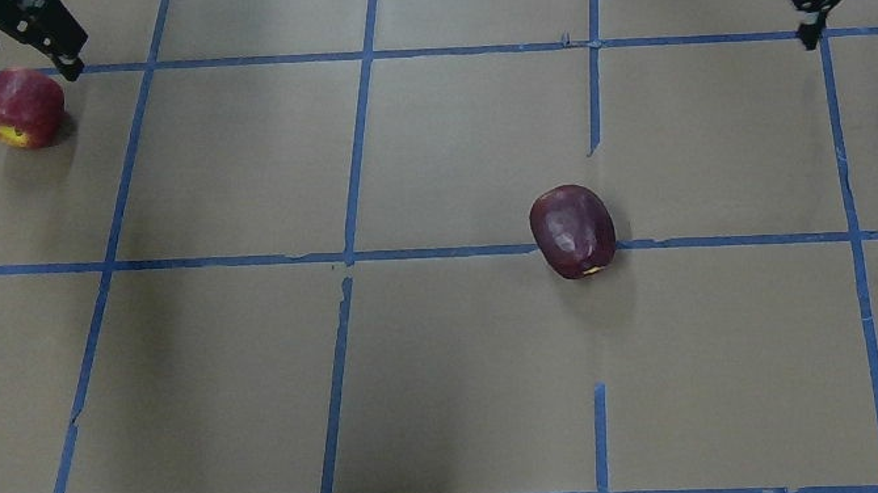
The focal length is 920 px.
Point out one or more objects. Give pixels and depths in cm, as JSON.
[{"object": "red yellow apple", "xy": [21, 108], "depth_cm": 91.1}]
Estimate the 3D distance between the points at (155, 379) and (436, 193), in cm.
31.4
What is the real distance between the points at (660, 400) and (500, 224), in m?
0.235
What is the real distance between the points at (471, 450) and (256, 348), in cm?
23.2
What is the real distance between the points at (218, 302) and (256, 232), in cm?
7.8
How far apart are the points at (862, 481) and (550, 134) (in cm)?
44.8
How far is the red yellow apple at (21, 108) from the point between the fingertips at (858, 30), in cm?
79.8
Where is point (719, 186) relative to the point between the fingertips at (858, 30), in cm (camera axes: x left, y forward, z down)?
8.6, 16.7, 11.2
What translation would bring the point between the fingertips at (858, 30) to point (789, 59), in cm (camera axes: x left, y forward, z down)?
0.4, 22.3, -2.6
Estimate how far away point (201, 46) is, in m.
1.009
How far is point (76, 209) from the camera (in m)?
0.938
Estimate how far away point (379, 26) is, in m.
1.007
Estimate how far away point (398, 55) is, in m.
0.990
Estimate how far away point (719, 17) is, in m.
0.988
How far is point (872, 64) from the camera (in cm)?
95.1
